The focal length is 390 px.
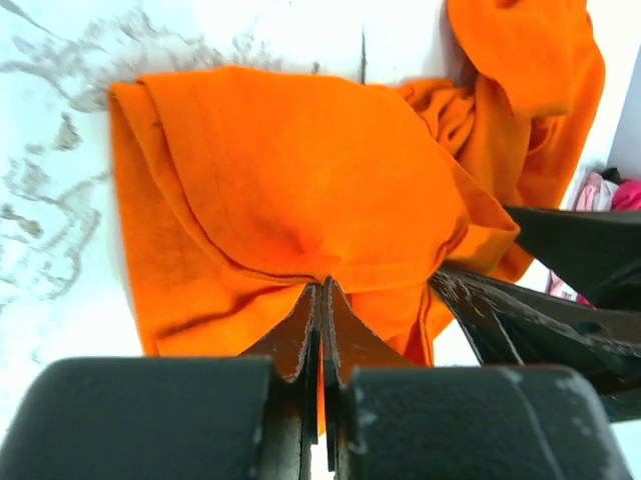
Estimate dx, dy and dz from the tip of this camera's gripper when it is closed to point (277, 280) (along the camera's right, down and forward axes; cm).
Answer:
(-1.9, -0.2, 1.6)

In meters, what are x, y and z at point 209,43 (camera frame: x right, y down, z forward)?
(-0.043, -0.073, 0.144)

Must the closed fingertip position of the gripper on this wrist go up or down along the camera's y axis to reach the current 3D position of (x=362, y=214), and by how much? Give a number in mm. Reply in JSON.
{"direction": "up", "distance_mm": 30}

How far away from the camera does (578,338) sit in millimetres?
146

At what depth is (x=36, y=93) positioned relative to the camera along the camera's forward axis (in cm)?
11.5

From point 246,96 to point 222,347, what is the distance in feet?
0.346

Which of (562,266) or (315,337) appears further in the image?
(562,266)

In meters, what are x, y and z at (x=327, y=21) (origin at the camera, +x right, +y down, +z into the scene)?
(0.000, -0.099, 0.176)

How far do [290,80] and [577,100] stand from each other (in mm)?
219

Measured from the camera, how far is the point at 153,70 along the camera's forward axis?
0.134 meters

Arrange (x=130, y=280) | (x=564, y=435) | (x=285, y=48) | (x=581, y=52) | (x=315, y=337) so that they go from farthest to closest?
(x=581, y=52) > (x=285, y=48) > (x=130, y=280) > (x=315, y=337) > (x=564, y=435)

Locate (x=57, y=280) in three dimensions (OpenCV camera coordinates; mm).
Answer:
(-91, 13, 132)

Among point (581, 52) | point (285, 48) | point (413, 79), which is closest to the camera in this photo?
point (285, 48)

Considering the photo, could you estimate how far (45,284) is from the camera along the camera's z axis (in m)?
0.129

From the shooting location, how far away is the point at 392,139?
0.171m

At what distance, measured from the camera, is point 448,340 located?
13.81 inches

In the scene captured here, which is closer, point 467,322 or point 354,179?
point 354,179

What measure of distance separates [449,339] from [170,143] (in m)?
0.296

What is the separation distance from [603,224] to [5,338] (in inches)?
10.31

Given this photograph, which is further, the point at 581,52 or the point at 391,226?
the point at 581,52

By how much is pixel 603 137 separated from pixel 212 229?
1.821 feet

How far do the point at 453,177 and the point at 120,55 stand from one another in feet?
0.492

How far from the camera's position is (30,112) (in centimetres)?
11.5

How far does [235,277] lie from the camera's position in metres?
0.170

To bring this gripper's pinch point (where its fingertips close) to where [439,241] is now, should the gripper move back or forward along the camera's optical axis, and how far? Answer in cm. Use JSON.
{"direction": "forward", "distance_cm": 3.6}

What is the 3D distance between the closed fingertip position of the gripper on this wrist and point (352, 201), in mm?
41

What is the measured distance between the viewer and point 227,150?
14.6cm
